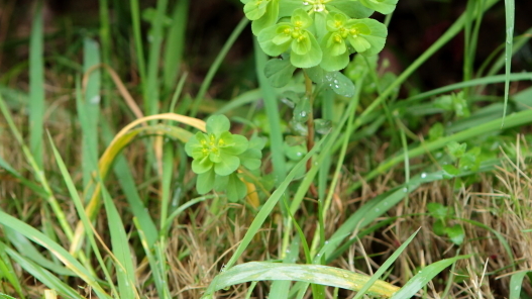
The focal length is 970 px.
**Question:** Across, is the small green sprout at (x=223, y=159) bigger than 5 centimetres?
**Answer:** no

